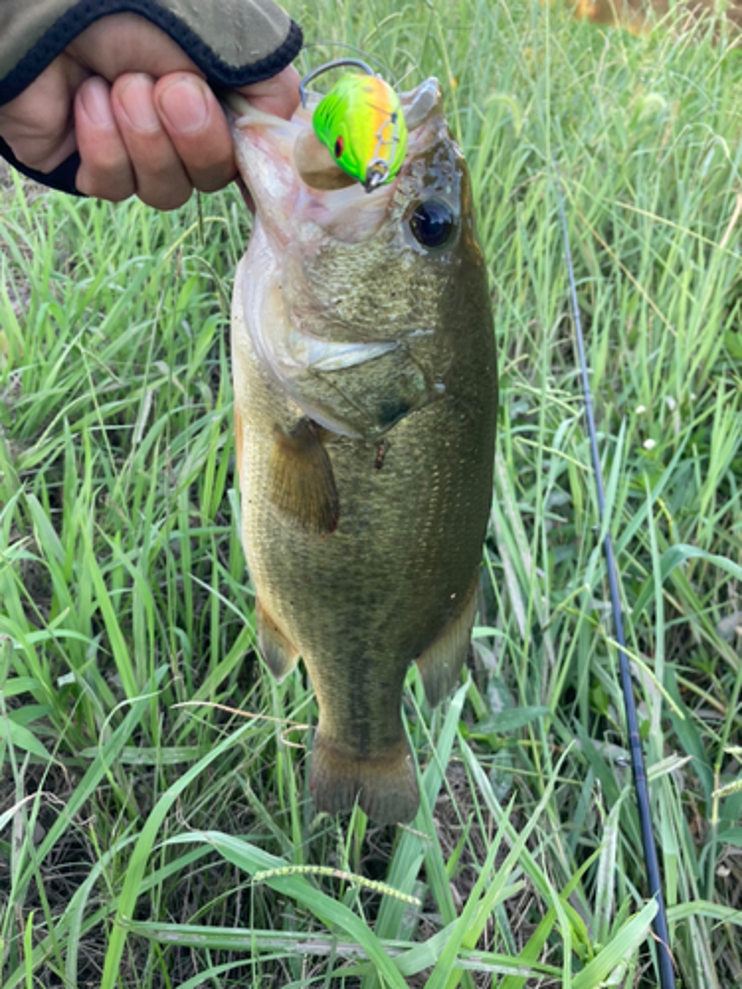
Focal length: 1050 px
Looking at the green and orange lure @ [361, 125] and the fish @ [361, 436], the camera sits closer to the green and orange lure.
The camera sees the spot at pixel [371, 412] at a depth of 47 centimeters.
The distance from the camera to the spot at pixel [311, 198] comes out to 46 centimeters.
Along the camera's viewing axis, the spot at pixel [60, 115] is 49 centimeters out.
